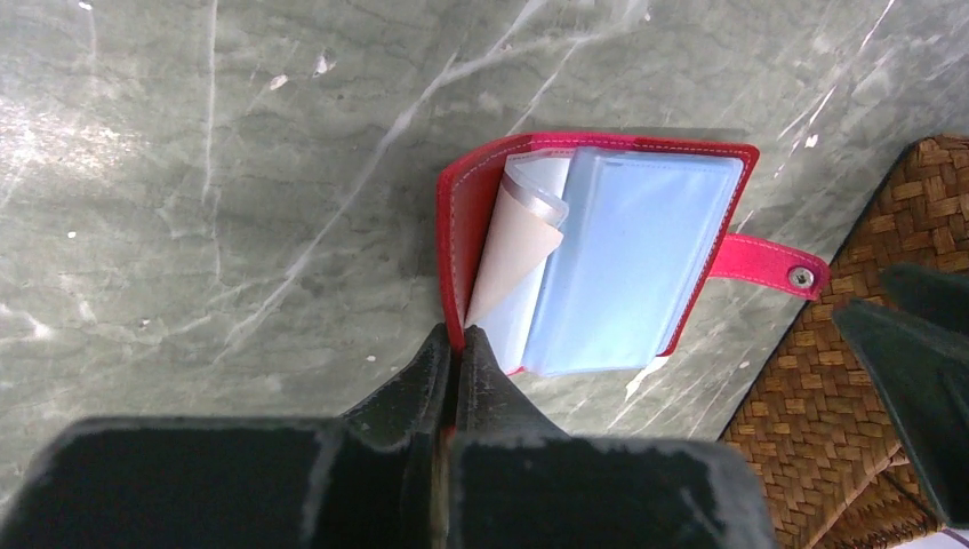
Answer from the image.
Were the red wallet dragged directly away from the gripper, would it drift left or right in this view?
[A] right
[B] left
A
In the camera's view, would moving the gripper a little to the left bring it sideways nearer to the red wallet?
[A] no
[B] yes
A
